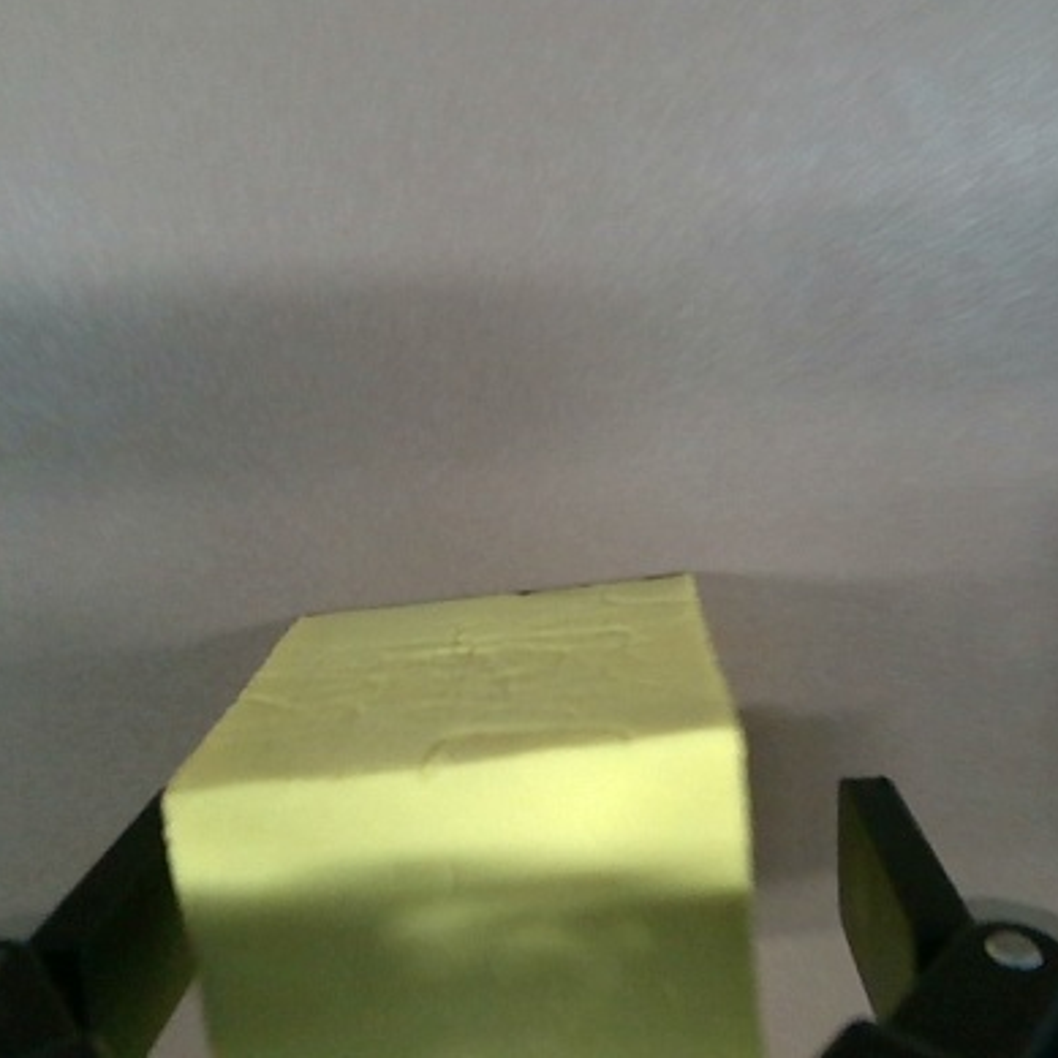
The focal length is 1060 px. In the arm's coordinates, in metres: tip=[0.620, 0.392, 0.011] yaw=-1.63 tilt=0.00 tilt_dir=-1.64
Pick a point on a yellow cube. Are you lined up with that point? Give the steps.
Yellow cube: pixel (474, 828)
Spot straight below the gripper: (532, 792)
Error right in the image ~ -0.003 m
Error up in the image ~ 0.022 m, after correcting for the viewing angle (in raw pixels, the point is below the landing spot)
Image right, in the arm's axes = (cos(yaw), sin(yaw)) = (cos(-1.63), sin(-1.63)) = (-0.059, -0.998)
Image up, in the arm's axes = (-sin(yaw), cos(yaw)) = (0.998, -0.059)
Move = error right * image right + error up * image up = -0.003 * (-0.059, -0.998) + 0.022 * (0.998, -0.059) = (0.022, 0.002) m
Target = tip + move = (0.620, 0.392) + (0.022, 0.002) = (0.642, 0.394) m
Distance to move = sqrt(0.022**2 + 0.002**2) = 0.022 m
Lined up (within 0.02 m)? 0.022 >= 0.02, so no
